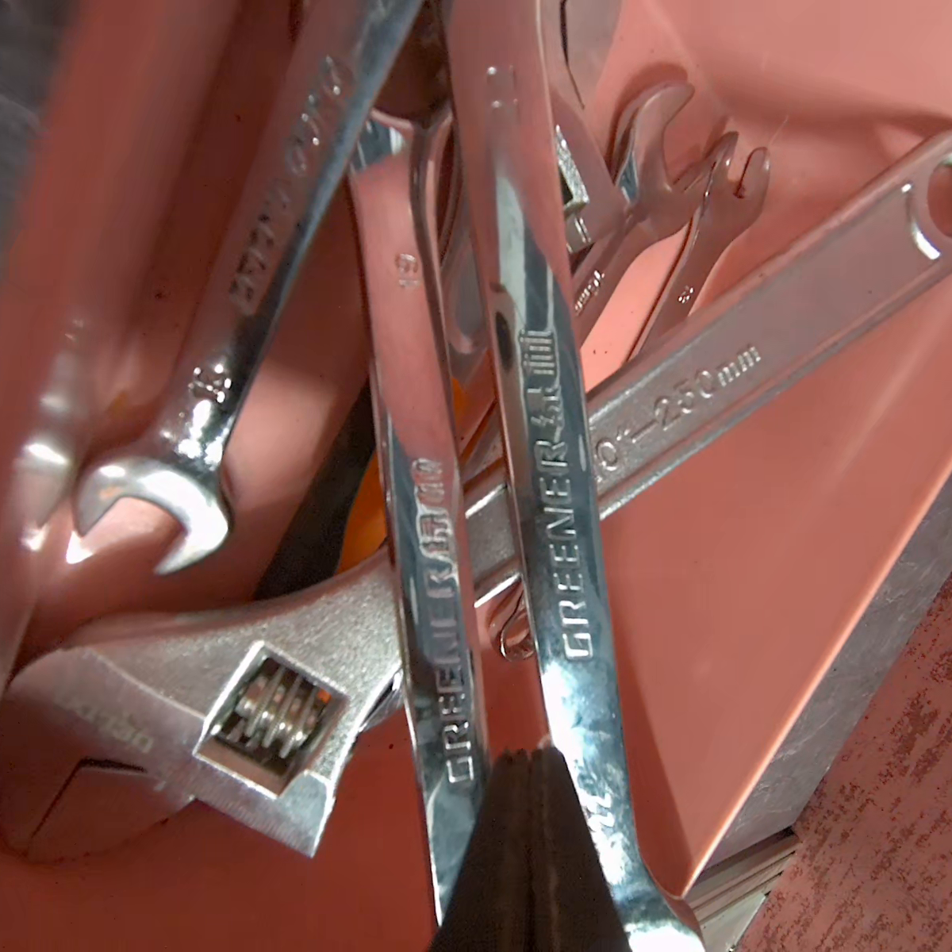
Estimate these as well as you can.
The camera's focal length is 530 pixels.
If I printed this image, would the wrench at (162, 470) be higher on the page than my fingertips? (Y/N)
Y

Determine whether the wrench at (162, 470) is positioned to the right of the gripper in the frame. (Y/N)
N

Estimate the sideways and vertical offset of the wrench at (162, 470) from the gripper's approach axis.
left 73 millimeters, up 40 millimeters

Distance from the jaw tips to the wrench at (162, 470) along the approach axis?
33 millimeters

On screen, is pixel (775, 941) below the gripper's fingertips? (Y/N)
Y

